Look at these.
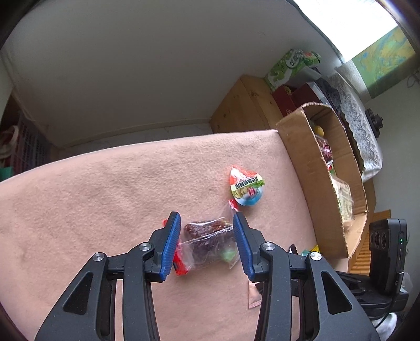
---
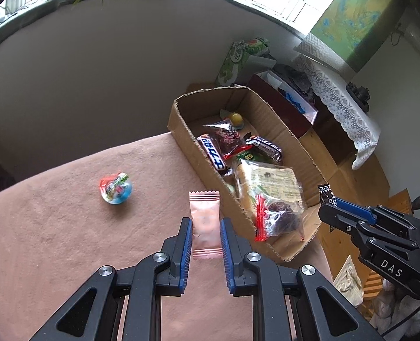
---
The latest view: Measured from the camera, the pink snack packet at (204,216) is 12.4 centimetres away.
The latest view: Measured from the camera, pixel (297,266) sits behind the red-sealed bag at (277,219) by 5.6 centimetres.
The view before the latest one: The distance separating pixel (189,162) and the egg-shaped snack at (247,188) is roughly 6.7 centimetres.
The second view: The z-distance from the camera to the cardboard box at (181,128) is 23.0 centimetres.
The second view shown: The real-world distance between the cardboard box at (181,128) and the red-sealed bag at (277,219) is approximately 16.2 centimetres.
